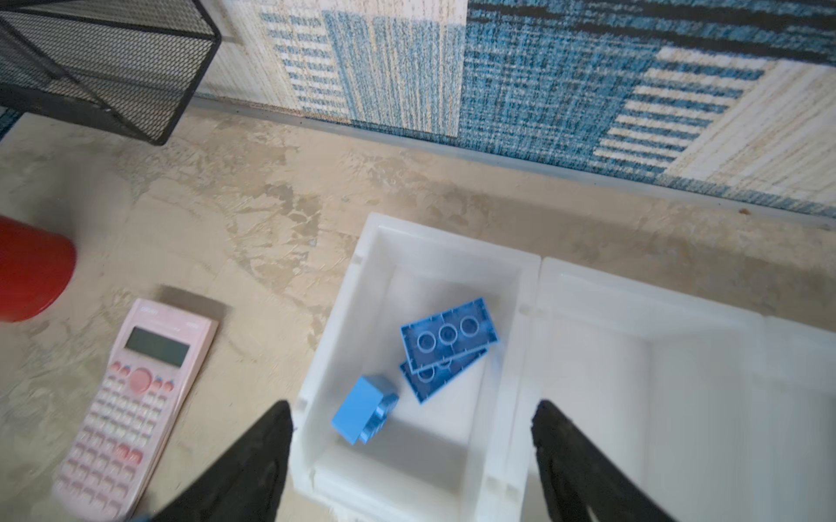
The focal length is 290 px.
**Question:** When you look at this picture and think about how far things are from the camera, which would you say is nearer, the pink calculator or the blue brick at <454, 332>?
**Answer:** blue brick

**Question:** How long is the blue brick at <454, 332> from one end to the other, in cm? Leave out the unit.
**Answer:** 6.4

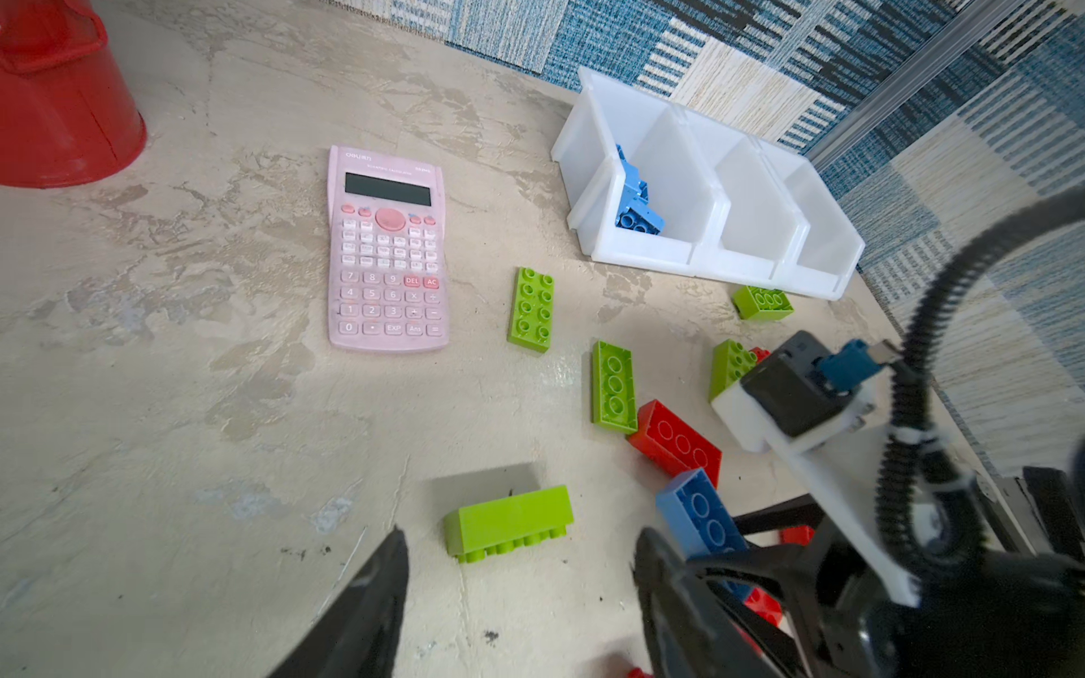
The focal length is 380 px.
**Question:** When you look at this picture and think about how far things are from the camera, which would you say is nearer, the blue lego at <687, 502> or the pink calculator?
**Answer:** blue lego

